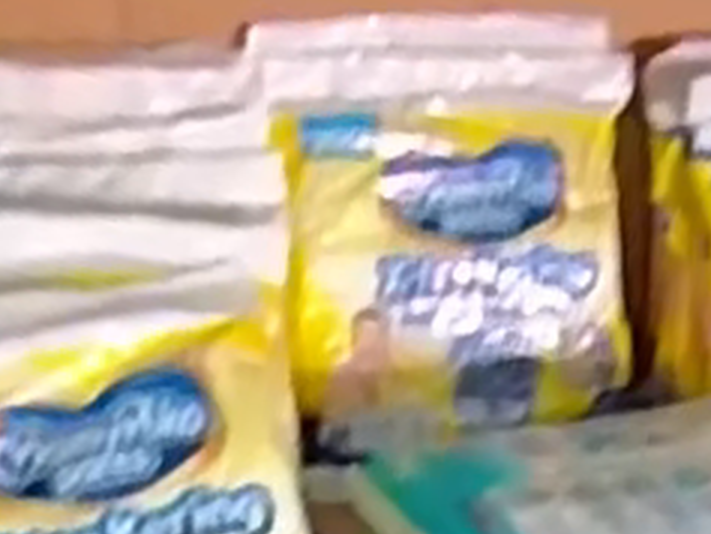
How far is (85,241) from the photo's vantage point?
580mm

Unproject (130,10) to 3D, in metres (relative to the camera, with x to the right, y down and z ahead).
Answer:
(-0.087, -0.100, 0.673)

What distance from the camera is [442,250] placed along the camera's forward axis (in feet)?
2.19

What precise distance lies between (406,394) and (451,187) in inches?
3.30

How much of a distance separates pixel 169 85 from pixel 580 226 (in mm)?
173

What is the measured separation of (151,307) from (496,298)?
0.548 feet

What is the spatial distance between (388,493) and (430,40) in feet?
0.67

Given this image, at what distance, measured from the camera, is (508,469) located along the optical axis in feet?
1.81

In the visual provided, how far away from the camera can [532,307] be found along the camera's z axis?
0.67m

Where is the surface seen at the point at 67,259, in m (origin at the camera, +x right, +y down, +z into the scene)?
(-0.096, -0.002, 0.575)

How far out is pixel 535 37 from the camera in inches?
26.61

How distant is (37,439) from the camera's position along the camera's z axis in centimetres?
52.7

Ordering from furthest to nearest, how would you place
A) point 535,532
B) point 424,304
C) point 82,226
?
point 424,304 → point 82,226 → point 535,532

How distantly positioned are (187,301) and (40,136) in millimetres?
108

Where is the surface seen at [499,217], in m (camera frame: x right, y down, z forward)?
(0.057, -0.020, 0.669)

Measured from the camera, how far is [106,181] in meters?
0.61

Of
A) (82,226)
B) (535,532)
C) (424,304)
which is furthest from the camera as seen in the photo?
(424,304)

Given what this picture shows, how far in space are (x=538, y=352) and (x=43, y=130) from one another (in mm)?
208

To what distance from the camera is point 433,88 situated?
674 mm

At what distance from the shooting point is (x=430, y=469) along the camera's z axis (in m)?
0.56

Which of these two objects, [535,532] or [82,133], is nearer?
[535,532]

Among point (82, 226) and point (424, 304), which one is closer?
point (82, 226)
